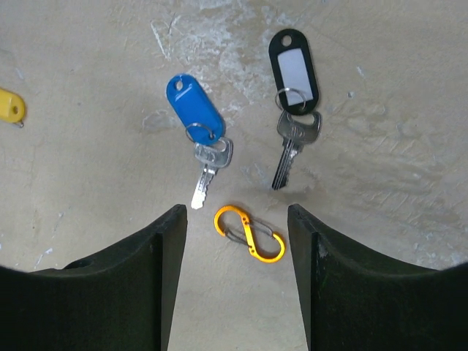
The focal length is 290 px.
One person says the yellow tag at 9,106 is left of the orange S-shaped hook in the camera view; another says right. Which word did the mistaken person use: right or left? right
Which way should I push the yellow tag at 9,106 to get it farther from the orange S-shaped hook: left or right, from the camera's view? left
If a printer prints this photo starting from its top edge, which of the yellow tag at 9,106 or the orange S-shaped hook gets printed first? the yellow tag
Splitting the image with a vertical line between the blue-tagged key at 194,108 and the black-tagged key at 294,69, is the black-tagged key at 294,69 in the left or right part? right
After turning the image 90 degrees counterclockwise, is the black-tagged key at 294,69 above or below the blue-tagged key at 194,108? above
